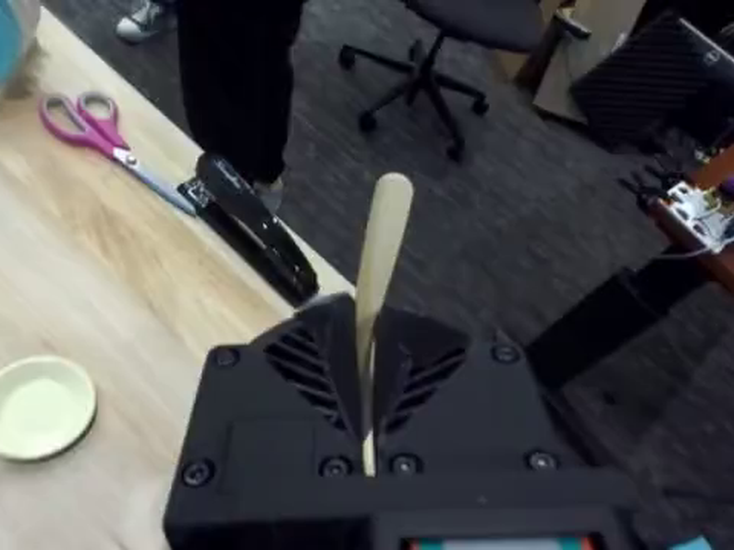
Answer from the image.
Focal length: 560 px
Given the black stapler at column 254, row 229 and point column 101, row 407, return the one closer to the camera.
point column 101, row 407
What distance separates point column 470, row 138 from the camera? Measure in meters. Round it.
2.4
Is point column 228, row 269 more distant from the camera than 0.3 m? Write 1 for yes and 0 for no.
1
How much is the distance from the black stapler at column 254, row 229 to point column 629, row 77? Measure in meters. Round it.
2.5
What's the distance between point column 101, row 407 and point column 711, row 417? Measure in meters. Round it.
2.2
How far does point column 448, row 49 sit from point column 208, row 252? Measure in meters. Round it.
2.5
